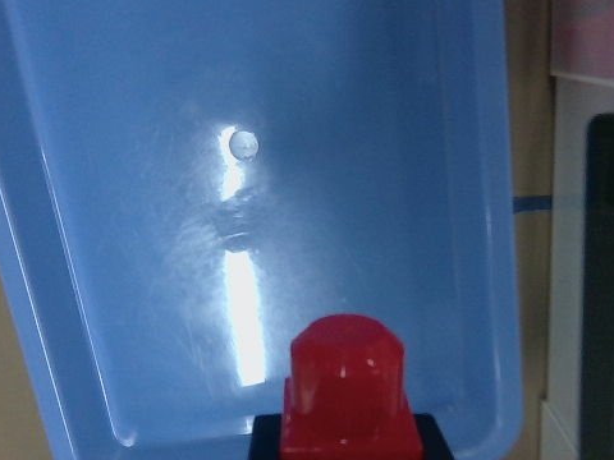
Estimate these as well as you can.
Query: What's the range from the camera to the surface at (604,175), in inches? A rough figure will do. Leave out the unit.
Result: 8
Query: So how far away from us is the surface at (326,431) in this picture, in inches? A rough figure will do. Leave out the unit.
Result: 5
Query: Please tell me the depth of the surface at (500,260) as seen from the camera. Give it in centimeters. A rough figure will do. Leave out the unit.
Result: 27
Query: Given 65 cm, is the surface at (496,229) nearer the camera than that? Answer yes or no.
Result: yes
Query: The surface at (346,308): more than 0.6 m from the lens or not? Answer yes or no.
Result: no
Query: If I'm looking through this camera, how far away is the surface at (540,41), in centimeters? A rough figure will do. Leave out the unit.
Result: 28
